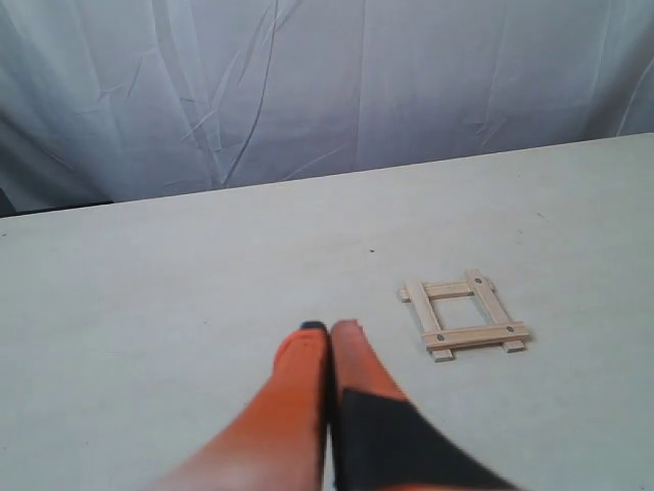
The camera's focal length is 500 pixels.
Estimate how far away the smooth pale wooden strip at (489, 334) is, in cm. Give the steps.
Real size ~ 10.7 cm
Endpoints: (425, 342), (527, 330)
Size in pixels = sqrt((527 - 425)**2 + (342 - 330)**2) = 103 px
Distance from the camera = focal length * real size / size in pixels = 500 * 10.7 / 103 = 51.9 cm
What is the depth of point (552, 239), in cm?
66.9
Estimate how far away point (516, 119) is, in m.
0.967
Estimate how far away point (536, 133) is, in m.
1.002
